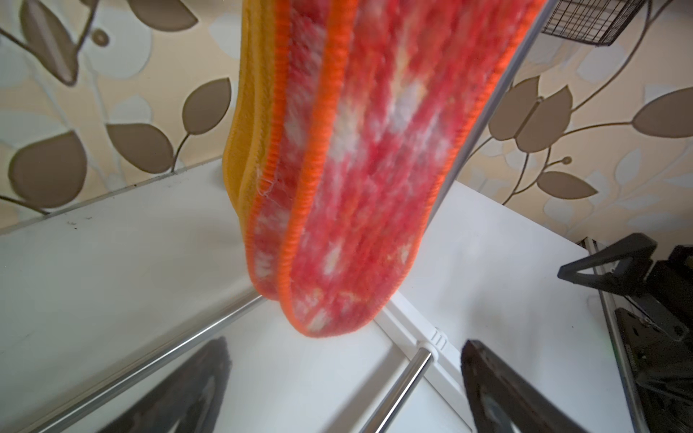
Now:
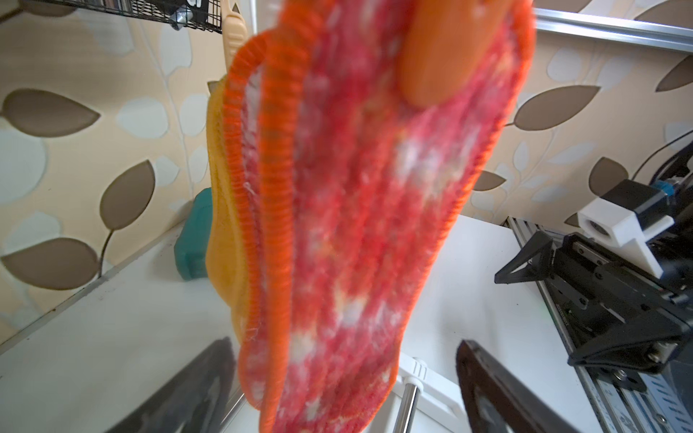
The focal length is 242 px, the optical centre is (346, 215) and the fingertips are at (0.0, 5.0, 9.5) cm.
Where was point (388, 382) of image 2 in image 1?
[405, 264]
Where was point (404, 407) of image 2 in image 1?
[412, 366]
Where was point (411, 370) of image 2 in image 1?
[429, 336]
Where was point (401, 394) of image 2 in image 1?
[411, 357]
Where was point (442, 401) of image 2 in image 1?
[455, 379]
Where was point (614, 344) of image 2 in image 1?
out of view
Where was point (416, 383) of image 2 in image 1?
[432, 350]
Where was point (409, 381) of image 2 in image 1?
[424, 346]
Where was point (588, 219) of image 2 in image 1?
out of view
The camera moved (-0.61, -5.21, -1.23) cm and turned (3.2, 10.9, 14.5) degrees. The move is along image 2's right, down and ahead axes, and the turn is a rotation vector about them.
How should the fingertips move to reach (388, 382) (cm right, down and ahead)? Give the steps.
In image 1: (405, 264)
Lens distortion: small
Corrected for the turn = (405, 264) rotated by (-3.2, -10.9, -14.5) degrees = (370, 266)
Parallax in y = 266 - 382 = -116 px
Pixels from centre = 266 - 215 = 51 px
Depth = (focal length * move down - pixels from centre * move ahead) / parallax = (242 * (-5.21) - 51 * (-1.23)) / (-116) = (-1260.82 - (-62.73)) / (-116) = -1198.09 / (-116) = 10.3 cm
Right of the camera ~ 1.8 cm
Down from the camera ~ 6.7 cm
Offset = (right, down, depth) - fingertips = (1.8, 6.7, 10.3) - (0.0, 5.0, 9.5) = (1.8, 1.7, 0.8) cm
Would closing now pinch that exact spot? maybe
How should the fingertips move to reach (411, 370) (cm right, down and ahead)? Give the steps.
In image 1: (429, 336)
Lens distortion: small, but non-square pixels can throw off triangulation
Estimated depth ~ 28.3 cm
Right of the camera ~ 7.7 cm
Down from the camera ~ 17.0 cm
Offset = (right, down, depth) - fingertips = (7.7, 17.0, 28.3) - (0.0, 5.0, 9.5) = (7.7, 12.0, 18.8) cm
Would closing now pinch that exact spot? no
